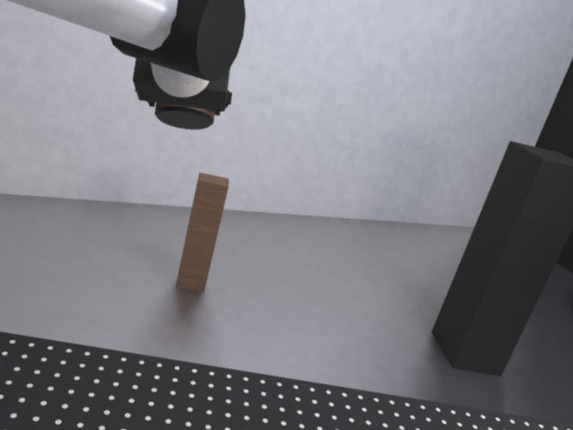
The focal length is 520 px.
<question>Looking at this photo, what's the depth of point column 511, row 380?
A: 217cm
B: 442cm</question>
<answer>A</answer>
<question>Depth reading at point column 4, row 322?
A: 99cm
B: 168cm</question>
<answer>B</answer>
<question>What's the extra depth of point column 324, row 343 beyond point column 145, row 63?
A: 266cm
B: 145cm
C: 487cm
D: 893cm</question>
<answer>B</answer>
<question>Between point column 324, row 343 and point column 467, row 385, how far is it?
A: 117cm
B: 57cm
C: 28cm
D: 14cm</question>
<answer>B</answer>
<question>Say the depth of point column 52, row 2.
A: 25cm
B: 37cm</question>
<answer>B</answer>
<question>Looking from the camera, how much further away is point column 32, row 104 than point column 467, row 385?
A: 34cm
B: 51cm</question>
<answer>A</answer>
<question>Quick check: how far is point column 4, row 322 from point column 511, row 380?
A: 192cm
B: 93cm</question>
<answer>A</answer>
